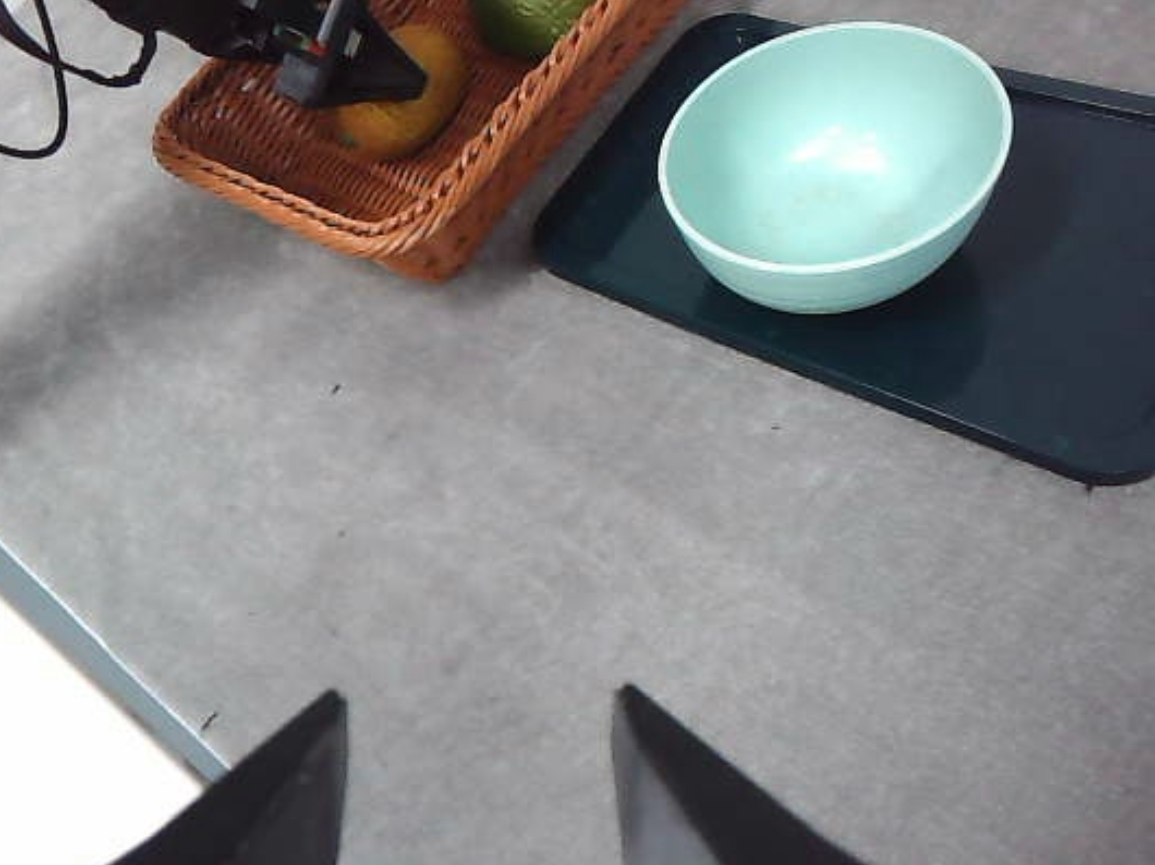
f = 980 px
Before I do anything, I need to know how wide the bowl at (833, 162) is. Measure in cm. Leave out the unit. 11.8
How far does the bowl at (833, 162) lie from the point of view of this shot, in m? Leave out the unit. 0.408
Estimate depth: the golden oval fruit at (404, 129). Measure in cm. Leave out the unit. 46.7
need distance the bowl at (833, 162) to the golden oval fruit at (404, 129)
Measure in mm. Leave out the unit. 194
